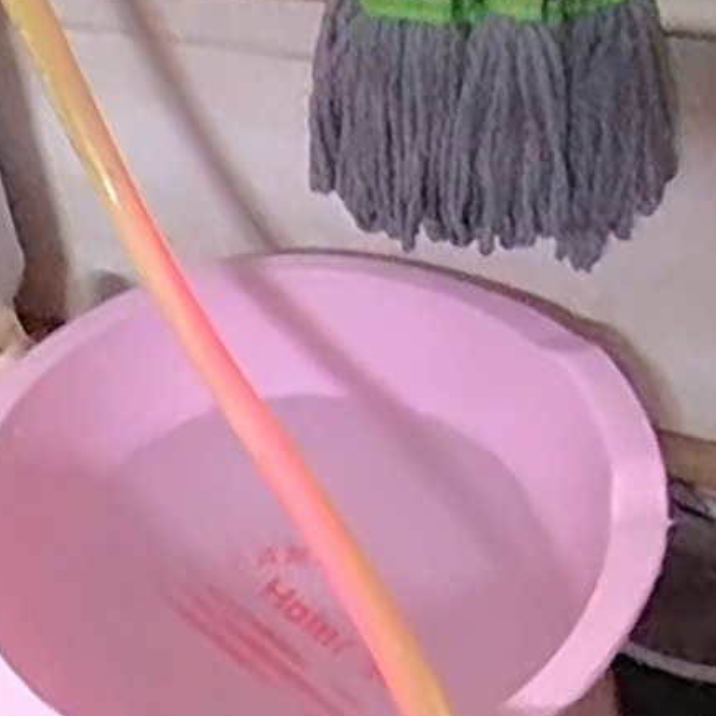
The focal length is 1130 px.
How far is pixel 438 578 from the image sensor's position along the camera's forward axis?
0.751 m

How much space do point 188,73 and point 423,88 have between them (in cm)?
26.0

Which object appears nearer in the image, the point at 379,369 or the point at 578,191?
the point at 578,191

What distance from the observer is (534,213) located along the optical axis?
0.592 meters

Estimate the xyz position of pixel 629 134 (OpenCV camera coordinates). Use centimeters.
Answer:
(13.9, -11.4, 58.4)

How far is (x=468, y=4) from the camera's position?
533 millimetres

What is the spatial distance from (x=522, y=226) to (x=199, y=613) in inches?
12.79

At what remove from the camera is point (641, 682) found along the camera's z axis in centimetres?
71.3

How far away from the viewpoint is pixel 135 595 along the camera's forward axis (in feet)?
2.322

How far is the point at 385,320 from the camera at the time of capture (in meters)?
0.758

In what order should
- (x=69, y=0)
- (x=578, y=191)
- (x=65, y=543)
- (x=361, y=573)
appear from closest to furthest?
1. (x=361, y=573)
2. (x=578, y=191)
3. (x=65, y=543)
4. (x=69, y=0)

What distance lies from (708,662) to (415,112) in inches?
15.52

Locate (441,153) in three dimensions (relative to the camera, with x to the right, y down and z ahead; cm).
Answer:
(4.3, -10.4, 58.4)

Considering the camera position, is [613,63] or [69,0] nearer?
[613,63]

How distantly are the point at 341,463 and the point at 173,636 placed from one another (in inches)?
6.48

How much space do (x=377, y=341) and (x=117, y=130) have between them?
23.8 centimetres

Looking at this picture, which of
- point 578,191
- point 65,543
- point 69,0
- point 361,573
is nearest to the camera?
point 361,573

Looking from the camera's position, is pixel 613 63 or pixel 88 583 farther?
pixel 88 583

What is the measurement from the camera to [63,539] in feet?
2.221

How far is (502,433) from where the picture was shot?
29.21 inches

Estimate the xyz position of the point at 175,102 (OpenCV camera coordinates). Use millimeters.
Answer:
(-126, -175, 786)

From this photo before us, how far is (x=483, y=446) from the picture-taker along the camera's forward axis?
0.760 meters

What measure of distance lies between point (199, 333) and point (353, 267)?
0.168 m
